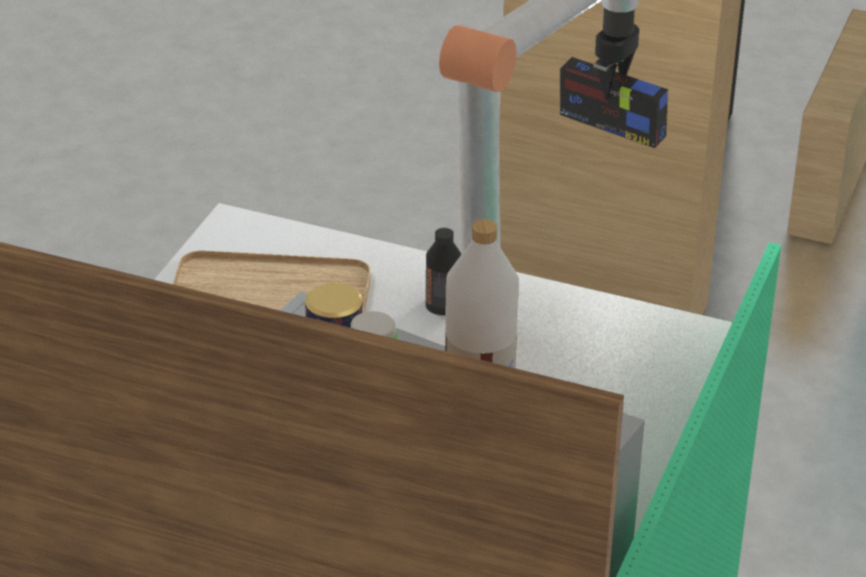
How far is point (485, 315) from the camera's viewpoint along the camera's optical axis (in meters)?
2.579

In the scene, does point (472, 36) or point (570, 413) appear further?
point (472, 36)

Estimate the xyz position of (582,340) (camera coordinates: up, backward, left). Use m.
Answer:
(-0.081, -3.382, -0.234)

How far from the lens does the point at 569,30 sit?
436.2 centimetres

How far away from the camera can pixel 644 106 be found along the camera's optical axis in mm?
3393

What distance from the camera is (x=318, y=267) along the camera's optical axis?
3.527m

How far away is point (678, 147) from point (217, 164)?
4.418 ft

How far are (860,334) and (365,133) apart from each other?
4.512 feet

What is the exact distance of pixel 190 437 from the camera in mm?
2666

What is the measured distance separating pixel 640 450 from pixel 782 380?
191.4 cm

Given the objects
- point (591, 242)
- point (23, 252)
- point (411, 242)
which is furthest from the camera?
point (411, 242)

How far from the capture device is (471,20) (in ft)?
19.327

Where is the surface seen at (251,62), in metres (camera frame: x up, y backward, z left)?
(0.596, -5.690, 0.479)

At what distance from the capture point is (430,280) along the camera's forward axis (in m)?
3.400

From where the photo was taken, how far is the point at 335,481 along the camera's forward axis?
2616mm

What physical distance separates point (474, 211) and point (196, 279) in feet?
2.117

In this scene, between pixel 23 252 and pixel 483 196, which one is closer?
pixel 23 252
